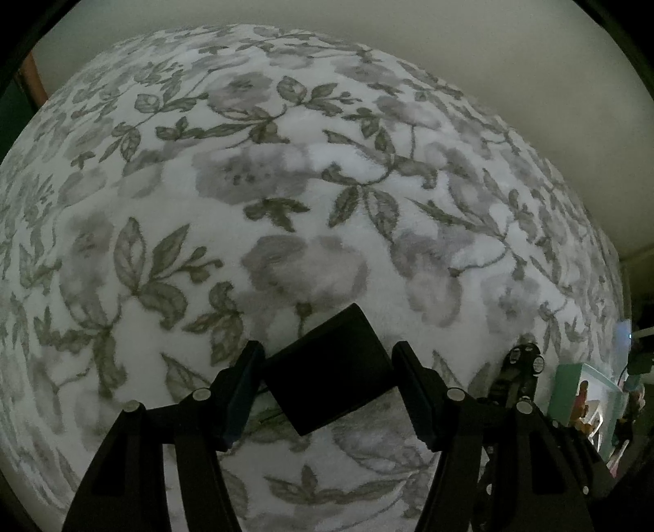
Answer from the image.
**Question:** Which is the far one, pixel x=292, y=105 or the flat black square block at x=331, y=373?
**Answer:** pixel x=292, y=105

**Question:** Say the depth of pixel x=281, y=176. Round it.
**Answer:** about 0.15 m

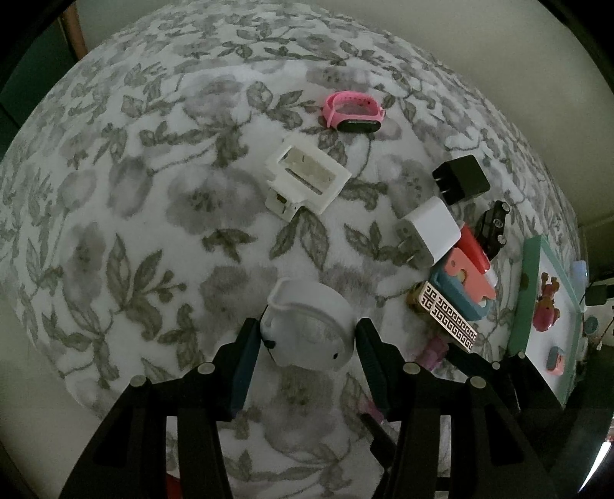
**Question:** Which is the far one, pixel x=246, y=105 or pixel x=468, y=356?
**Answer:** pixel x=246, y=105

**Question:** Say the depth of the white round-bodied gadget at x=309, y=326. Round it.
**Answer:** about 0.12 m

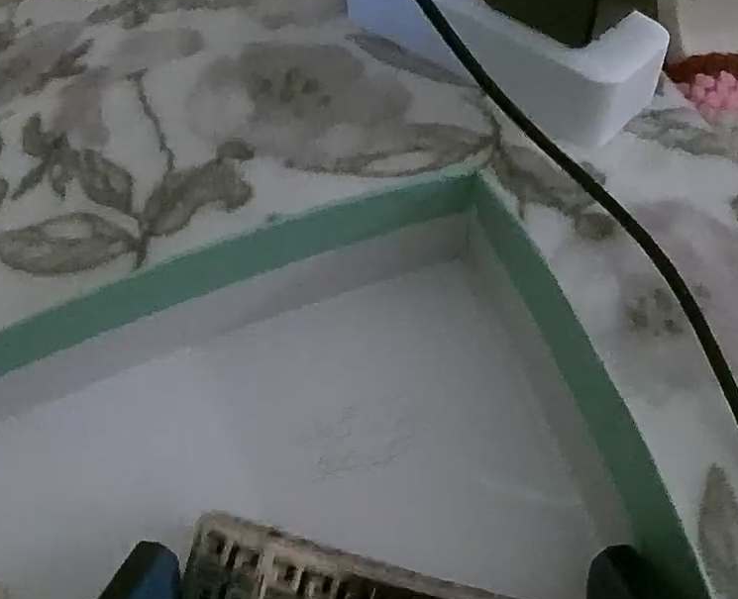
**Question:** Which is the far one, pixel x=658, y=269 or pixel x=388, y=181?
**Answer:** pixel x=388, y=181

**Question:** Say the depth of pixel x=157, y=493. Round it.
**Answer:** about 0.13 m

